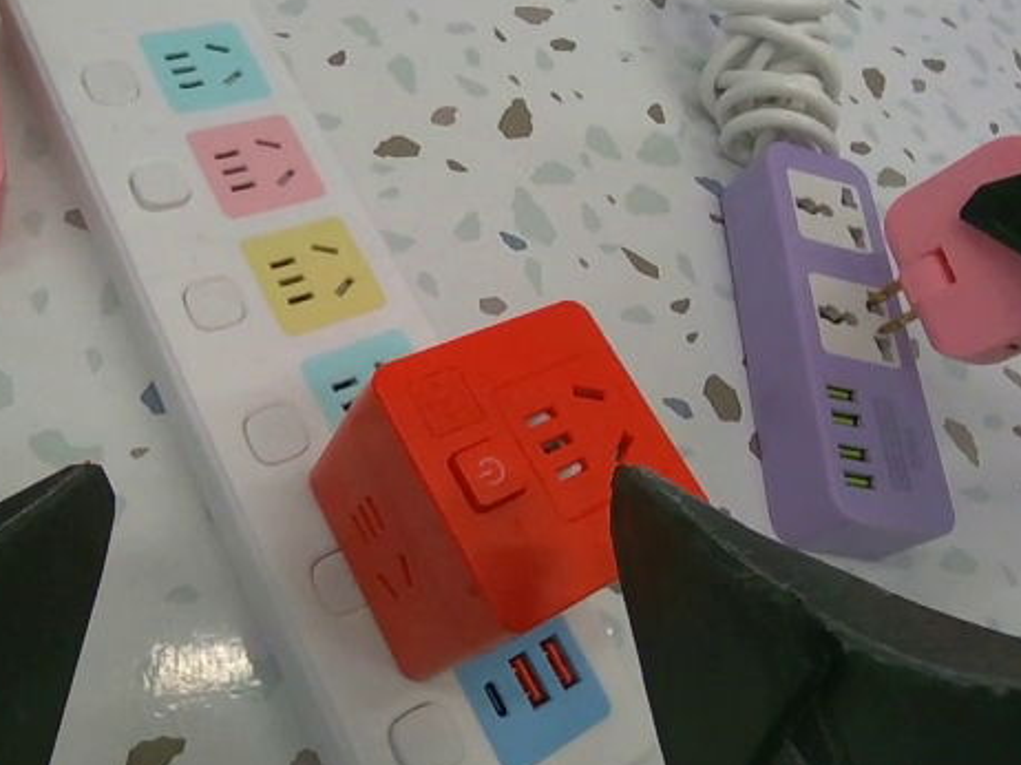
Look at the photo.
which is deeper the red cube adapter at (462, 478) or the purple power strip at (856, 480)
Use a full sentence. Between the red cube adapter at (462, 478) and the purple power strip at (856, 480), the object deeper in the scene is the purple power strip.
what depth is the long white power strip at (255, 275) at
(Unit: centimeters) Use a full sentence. In this image, the depth of the long white power strip at (255, 275) is roughly 24.7 centimeters.
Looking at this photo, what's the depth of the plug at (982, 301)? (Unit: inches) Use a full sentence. The z-distance from the camera to the plug at (982, 301) is 10.7 inches.
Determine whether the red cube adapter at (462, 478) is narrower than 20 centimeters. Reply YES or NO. YES
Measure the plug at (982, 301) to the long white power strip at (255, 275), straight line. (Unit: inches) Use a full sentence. Going straight from the plug at (982, 301) to the long white power strip at (255, 275) covers 9.0 inches.
